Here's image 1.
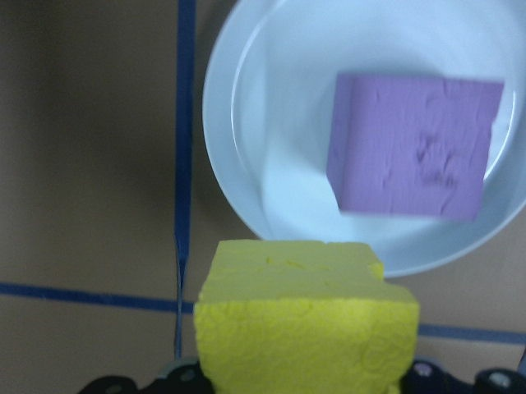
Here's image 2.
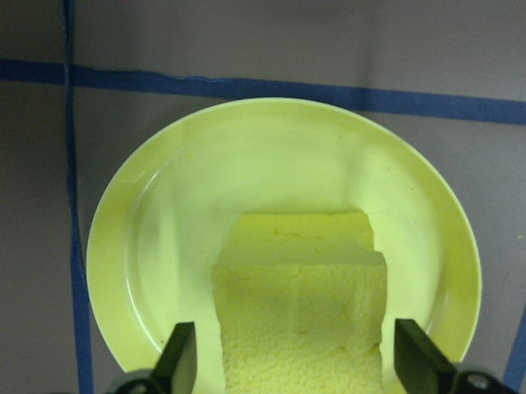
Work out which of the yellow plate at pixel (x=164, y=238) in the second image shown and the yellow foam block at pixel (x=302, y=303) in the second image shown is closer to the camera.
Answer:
the yellow foam block
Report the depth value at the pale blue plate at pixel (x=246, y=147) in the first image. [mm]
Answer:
approximately 231 mm
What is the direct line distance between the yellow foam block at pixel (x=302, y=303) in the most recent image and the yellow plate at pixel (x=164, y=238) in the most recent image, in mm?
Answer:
approximately 96 mm
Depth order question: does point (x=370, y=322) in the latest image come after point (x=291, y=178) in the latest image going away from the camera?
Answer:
no
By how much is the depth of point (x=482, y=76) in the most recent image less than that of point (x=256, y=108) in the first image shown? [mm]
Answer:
50 mm
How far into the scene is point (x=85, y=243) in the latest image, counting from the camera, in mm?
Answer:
approximately 220 mm
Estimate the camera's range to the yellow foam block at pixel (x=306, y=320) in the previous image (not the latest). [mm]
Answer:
approximately 105 mm
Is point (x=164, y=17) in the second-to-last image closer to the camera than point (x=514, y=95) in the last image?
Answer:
no
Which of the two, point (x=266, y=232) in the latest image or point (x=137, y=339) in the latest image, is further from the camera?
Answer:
point (x=137, y=339) in the latest image
